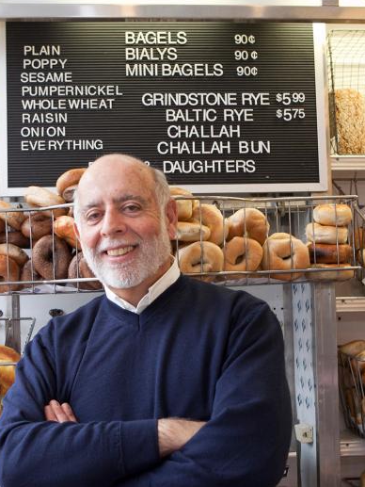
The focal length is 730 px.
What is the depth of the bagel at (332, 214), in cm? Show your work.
Endpoints: (312, 215), (353, 215)
Physical span ≈ 10.9 cm
Span in the image = 353 − 312 = 41 px
Depth = focal length × physical span ÷ span in the image = 730 × 10.9 ÷ 41 = 194.1 cm
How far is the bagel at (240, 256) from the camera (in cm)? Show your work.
Endpoints: (223, 251), (263, 251)
Physical span ≈ 10.5 cm
Span in the image = 263 − 223 = 40 px
Depth = focal length × physical span ÷ span in the image = 730 × 10.5 ÷ 40 = 191.6 cm
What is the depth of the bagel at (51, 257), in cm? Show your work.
Endpoints: (51, 234), (51, 280)
Physical span ≈ 11.7 cm
Span in the image = 280 − 234 = 46 px
Depth = focal length × physical span ÷ span in the image = 730 × 11.7 ÷ 46 = 185.7 cm
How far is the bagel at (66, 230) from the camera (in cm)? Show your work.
Endpoints: (66, 215), (74, 248)
Physical span ≈ 8.7 cm
Span in the image = √((74 − 66)² + (248 − 215)²) = 34 px
Depth = focal length × physical span ÷ span in the image = 730 × 8.7 ÷ 34 = 186.8 cm
